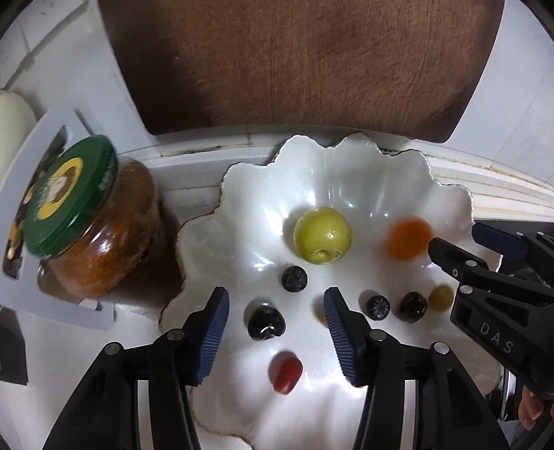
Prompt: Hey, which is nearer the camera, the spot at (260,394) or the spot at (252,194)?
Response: spot at (260,394)

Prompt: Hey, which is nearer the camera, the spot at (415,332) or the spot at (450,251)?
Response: spot at (450,251)

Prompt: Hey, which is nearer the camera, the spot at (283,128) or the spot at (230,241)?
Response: spot at (230,241)

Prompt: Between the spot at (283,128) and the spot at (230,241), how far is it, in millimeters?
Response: 116

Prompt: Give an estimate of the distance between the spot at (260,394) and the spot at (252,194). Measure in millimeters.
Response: 157

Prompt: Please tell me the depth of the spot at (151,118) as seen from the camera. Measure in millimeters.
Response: 146

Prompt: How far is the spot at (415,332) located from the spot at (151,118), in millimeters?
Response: 293

